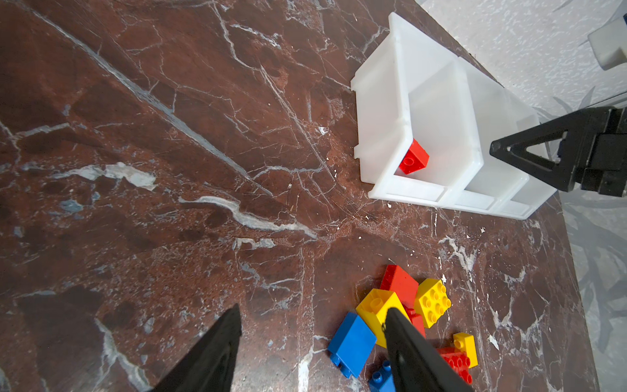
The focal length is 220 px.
Input: Determine which of the white container at 427,98 and the yellow brick at 432,304 is farther from the gripper's fingertips and name it.
Output: the white container
Input: quick check: gripper to the left of the small red lego at 414,162? (Y/N)
Output: Y
Input: the spot where the yellow brick at 432,304 is: what camera-relative move (left/right, up/down, forward/back) gets the blue brick at 351,345 there? I need it in mm.
Output: right by 102mm, up by 11mm, forward by 51mm
Input: with the small red lego at 414,162 as reference, is the blue brick at 351,345 up or down in the image
Output: down
Input: Is it true that advancing the gripper 100mm would make its fingertips undershoot the small red lego at 414,162? (Y/N)
Output: Y
